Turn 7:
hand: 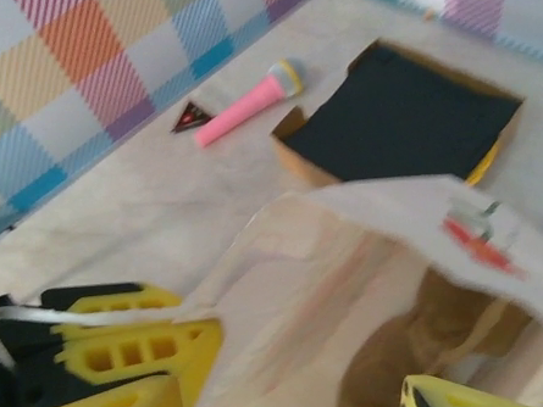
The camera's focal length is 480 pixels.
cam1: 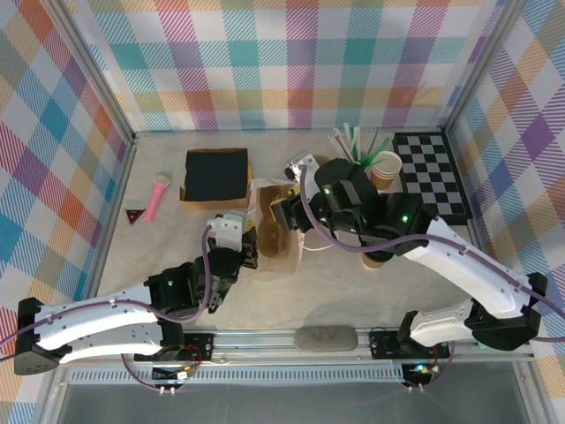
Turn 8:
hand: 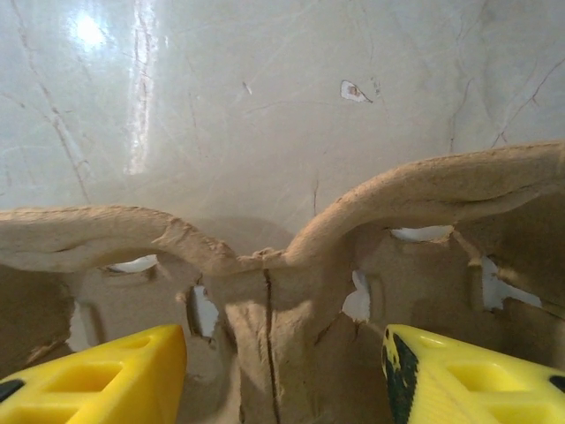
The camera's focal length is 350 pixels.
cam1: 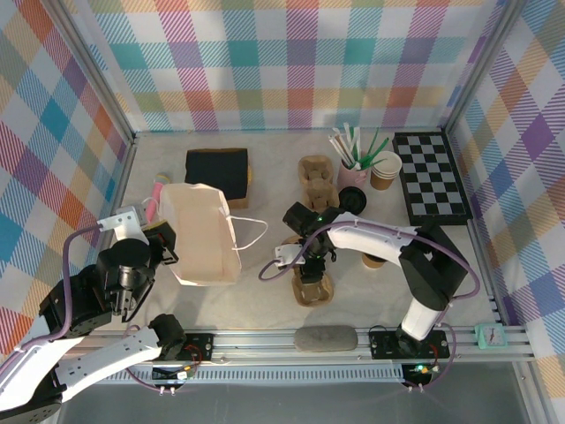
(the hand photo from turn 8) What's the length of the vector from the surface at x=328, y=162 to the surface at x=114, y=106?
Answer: 7.6cm.
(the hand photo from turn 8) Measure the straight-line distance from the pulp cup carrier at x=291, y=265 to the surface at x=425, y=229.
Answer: 6.3cm.
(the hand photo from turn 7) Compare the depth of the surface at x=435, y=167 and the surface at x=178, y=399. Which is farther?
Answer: The surface at x=435, y=167.
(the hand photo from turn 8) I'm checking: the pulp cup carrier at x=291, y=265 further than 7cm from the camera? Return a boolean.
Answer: True
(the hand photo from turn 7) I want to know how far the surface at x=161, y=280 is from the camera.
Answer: 55.2cm.
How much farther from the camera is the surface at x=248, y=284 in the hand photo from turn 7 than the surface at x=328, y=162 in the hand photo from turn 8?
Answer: 7.7cm.
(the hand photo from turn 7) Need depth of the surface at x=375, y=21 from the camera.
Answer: 74.4cm.
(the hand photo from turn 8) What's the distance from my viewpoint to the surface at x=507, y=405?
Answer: 5.7cm.
